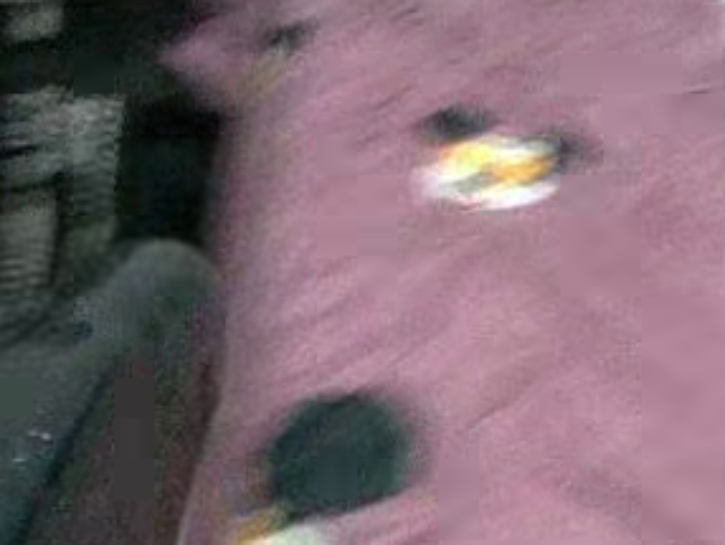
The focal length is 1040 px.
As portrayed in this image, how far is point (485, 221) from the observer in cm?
71.6

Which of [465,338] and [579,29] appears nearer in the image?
[465,338]

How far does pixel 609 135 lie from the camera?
0.801 m

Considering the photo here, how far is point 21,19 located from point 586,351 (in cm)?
75.8

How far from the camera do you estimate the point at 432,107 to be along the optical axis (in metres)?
0.844

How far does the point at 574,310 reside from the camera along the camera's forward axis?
24.90 inches

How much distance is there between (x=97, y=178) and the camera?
1.090 m

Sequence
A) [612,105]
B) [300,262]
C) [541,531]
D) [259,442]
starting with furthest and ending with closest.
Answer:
[612,105], [300,262], [259,442], [541,531]

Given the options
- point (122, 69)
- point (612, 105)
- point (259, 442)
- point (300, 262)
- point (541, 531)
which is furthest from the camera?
point (122, 69)

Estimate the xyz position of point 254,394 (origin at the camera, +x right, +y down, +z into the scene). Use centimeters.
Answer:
(-6.4, 7.3, 63.3)

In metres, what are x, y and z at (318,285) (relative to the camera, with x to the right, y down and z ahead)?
(-0.028, 0.008, 0.675)

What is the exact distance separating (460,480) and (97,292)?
1.507ft

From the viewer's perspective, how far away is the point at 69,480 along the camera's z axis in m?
0.068

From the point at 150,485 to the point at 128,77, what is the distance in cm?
104.4

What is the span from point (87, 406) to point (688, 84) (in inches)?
33.76

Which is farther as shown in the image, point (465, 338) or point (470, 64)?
point (470, 64)

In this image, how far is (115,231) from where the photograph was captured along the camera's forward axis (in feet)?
3.664

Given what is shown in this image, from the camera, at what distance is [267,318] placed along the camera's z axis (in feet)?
2.207

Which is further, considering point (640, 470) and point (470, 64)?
point (470, 64)

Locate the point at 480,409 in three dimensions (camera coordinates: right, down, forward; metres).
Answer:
(0.066, 0.075, 0.566)

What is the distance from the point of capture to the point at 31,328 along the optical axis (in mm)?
85

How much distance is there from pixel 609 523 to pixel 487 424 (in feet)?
0.290

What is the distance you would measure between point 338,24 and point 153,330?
899 millimetres
